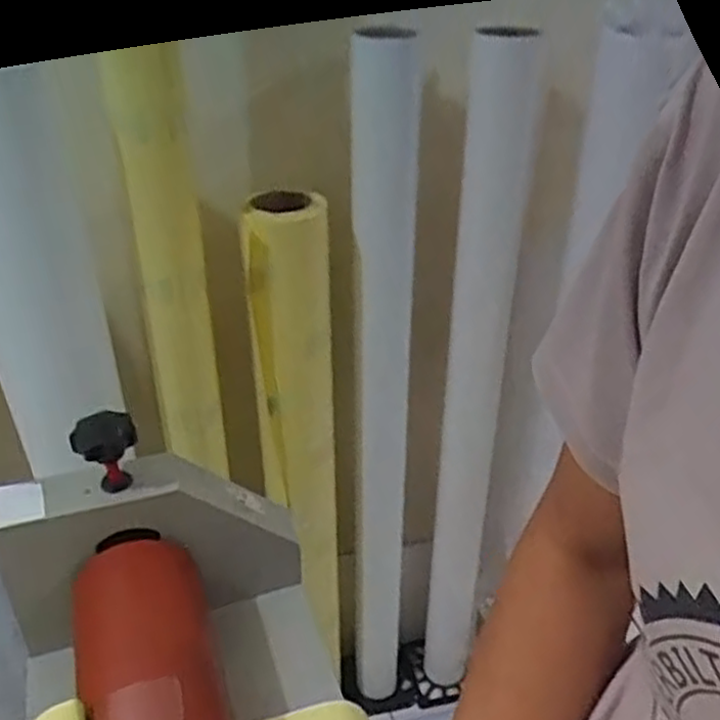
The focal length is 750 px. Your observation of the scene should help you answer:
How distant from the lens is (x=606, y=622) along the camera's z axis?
458mm

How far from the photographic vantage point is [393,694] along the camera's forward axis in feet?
5.225

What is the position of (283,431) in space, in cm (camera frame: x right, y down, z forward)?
(-11.4, 10.6, 112.1)

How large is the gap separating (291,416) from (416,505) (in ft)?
1.401

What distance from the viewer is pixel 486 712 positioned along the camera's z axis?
1.495 ft

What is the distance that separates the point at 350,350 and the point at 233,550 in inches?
13.62

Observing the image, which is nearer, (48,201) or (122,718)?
(122,718)

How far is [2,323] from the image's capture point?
3.568 feet

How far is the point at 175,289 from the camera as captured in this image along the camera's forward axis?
40.55 inches

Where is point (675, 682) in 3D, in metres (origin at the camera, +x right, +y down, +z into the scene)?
(0.124, 0.127, 0.296)

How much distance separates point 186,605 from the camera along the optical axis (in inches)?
26.76

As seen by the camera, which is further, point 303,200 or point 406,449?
point 406,449

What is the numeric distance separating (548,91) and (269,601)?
752 mm

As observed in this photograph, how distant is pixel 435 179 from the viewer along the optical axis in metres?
1.076

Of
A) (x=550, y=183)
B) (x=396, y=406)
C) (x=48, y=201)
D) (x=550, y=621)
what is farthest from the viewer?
(x=396, y=406)

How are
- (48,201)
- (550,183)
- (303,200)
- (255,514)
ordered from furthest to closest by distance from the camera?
(550,183) → (303,200) → (255,514) → (48,201)

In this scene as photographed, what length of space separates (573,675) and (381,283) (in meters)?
0.764

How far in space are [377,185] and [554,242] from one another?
1.072ft

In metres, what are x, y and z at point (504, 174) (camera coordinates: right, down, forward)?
(0.199, -0.255, 1.031)

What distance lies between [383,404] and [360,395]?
3.9 cm

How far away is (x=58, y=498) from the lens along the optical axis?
2.347 feet

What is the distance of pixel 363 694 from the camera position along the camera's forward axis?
1.564 meters

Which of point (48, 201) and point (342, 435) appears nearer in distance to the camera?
point (48, 201)
